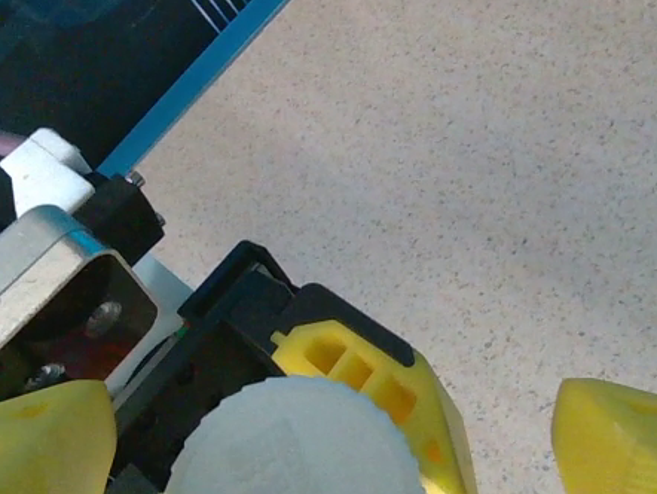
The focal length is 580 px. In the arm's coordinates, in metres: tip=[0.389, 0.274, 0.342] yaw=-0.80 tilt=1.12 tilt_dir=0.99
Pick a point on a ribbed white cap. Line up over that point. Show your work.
Ribbed white cap: pixel (292, 463)
Spot straight below the gripper: (331, 409)
Offset right in the picture: about -0.003 m
Offset up in the picture: about -0.009 m
Picture right, in the arm's axes = (cos(yaw), sin(yaw)) = (cos(-0.80), sin(-0.80)) = (0.697, -0.717)
Picture up, in the arm's axes = (-sin(yaw), cos(yaw)) = (0.717, 0.697)
Move = offset right * picture right + offset up * picture up = -0.003 * (0.697, -0.717) + (-0.009) * (0.717, 0.697) = (-0.009, -0.004) m
New position = tip + move = (0.389, 0.274) + (-0.009, -0.004) = (0.380, 0.270) m
Distance to move = sqrt((-0.009)^2 + (-0.004)^2) = 0.010 m
Lined up before the move (within 0.02 m)? 0.010 < 0.02, so yes
